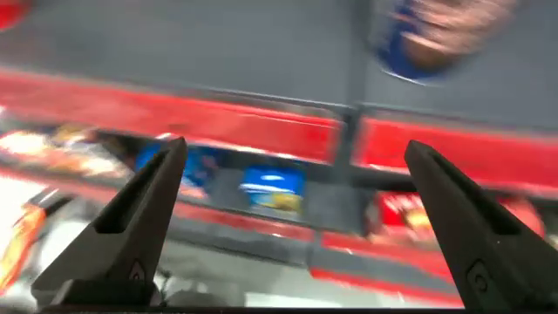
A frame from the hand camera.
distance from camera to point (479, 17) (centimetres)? 16.8
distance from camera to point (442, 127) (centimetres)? 20.2
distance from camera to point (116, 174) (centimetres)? 57.9
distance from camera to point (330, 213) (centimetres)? 58.1
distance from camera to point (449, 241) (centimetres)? 9.4
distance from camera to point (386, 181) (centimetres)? 59.6
